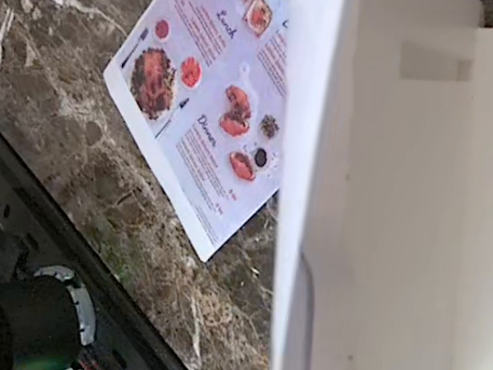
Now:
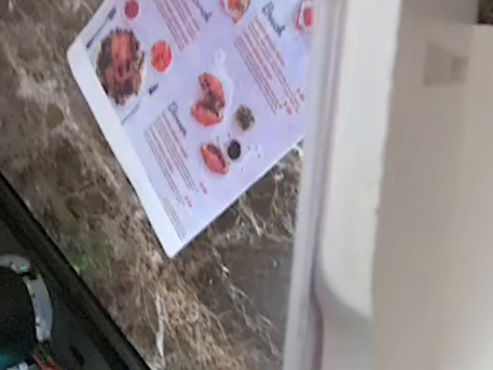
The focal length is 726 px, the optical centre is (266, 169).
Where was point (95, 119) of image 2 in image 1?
[131, 134]
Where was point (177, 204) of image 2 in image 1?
[209, 211]
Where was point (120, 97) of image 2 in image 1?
[153, 112]
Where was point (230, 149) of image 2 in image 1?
[256, 157]
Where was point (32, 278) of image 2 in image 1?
[76, 287]
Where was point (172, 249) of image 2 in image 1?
[204, 254]
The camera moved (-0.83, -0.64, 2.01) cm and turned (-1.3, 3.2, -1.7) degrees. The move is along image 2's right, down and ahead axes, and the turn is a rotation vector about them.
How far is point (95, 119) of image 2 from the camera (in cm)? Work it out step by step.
In image 1: (131, 134)
Lens distortion: small
Corrected for the turn = (131, 134) rotated by (1.3, -3.2, 1.7) degrees = (90, 112)
Disparity in y = 112 − 119 = -7 px, too small to triangulate
Depth ≈ 43.4 cm
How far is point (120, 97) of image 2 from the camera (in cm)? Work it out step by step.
In image 1: (153, 112)
Lens distortion: small, but non-square pixels can throw off triangulation
Depth ≈ 41.8 cm
